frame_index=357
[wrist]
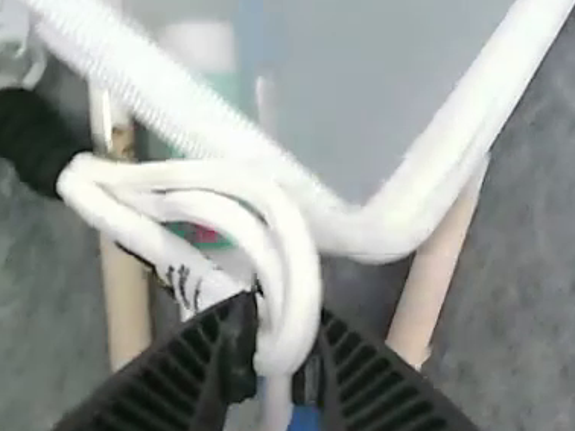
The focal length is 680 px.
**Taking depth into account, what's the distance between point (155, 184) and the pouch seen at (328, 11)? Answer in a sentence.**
Going straight from point (155, 184) to the pouch seen at (328, 11) covers 8.3cm.

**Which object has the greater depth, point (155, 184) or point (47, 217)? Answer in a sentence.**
Between point (47, 217) and point (155, 184), the one that lies farther from the camera is point (47, 217).

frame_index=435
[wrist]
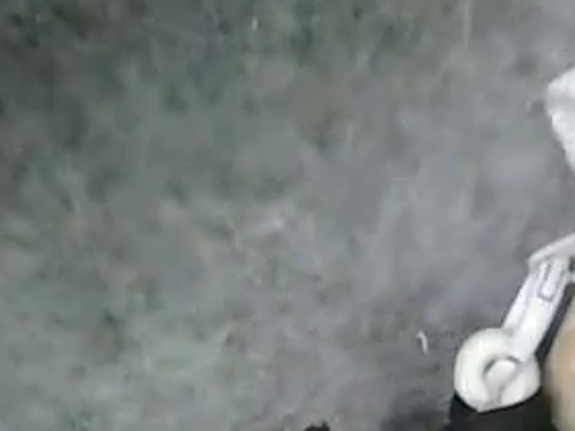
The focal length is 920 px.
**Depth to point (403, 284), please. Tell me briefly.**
The distance between the lens and point (403, 284) is 14.4cm.

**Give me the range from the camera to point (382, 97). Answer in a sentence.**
From where the picture was taken, point (382, 97) is about 13.9cm away.

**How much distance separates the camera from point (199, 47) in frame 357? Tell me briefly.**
Point (199, 47) in frame 357 sits 19.0cm from the camera.

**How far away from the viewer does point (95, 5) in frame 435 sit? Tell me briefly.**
Point (95, 5) in frame 435 appears at a camera distance of 13.8cm.

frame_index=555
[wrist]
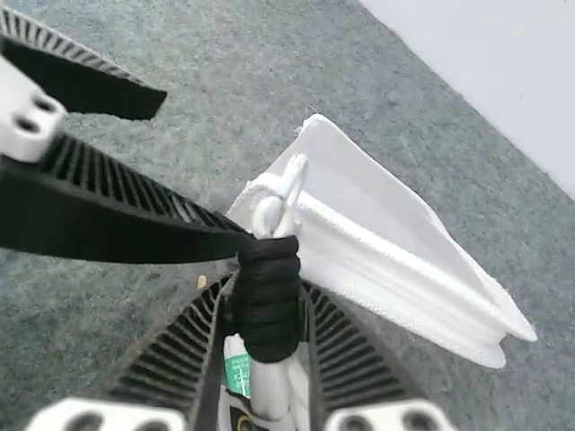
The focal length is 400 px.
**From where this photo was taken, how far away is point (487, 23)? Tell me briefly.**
The camera is separated from point (487, 23) by 40.5cm.

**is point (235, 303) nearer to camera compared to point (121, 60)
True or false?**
true

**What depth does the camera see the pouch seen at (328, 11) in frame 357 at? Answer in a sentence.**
The camera is separated from the pouch seen at (328, 11) in frame 357 by 19.9cm.

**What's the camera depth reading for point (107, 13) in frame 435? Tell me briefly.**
From the lens, point (107, 13) in frame 435 is about 13.8cm away.

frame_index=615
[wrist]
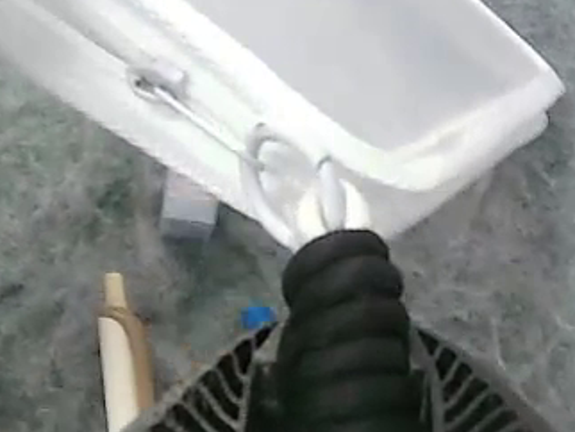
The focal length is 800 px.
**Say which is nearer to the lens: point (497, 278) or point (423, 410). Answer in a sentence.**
Between point (497, 278) and point (423, 410), the one more in the foreground is point (423, 410).

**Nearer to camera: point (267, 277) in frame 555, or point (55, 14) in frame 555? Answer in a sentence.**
Comparing point (267, 277) in frame 555 with point (55, 14) in frame 555, the nearer to the camera is point (267, 277) in frame 555.

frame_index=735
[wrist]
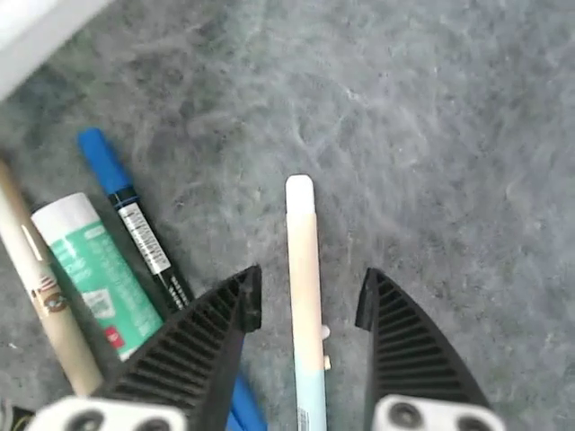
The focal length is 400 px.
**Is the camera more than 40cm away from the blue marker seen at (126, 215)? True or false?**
false

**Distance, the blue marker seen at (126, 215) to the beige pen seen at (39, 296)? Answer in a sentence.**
The actual distance between the blue marker seen at (126, 215) and the beige pen seen at (39, 296) is close to 4.5cm.

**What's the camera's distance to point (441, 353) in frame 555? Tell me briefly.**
The depth of point (441, 353) in frame 555 is 27.5cm.

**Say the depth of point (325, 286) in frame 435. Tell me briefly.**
Measured from the camera, point (325, 286) in frame 435 is 14.4cm away.

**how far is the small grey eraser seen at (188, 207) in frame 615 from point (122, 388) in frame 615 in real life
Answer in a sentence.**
The vector from point (122, 388) in frame 615 to the small grey eraser seen at (188, 207) in frame 615 has a length of 6.1cm.

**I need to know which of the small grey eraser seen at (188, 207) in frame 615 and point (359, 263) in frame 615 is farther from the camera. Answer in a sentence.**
Between the small grey eraser seen at (188, 207) in frame 615 and point (359, 263) in frame 615, the object deeper in the scene is the small grey eraser seen at (188, 207) in frame 615.

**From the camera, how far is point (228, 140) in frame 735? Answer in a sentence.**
The image puts point (228, 140) in frame 735 at a depth of 16.8cm.

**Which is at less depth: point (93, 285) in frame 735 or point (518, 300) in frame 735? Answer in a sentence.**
From the camera's viewpoint, the closer of point (93, 285) in frame 735 and point (518, 300) in frame 735 is point (93, 285) in frame 735.

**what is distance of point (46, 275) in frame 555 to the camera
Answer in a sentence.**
From the look of it, point (46, 275) in frame 555 is 24.1cm from the camera.

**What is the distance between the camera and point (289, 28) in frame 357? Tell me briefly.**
The camera is separated from point (289, 28) in frame 357 by 19.6cm.

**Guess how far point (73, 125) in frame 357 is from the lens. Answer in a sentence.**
The range from the camera to point (73, 125) in frame 357 is 18.2cm.

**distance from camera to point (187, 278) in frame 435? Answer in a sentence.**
Looking through the camera, point (187, 278) in frame 435 is about 14.5cm away.

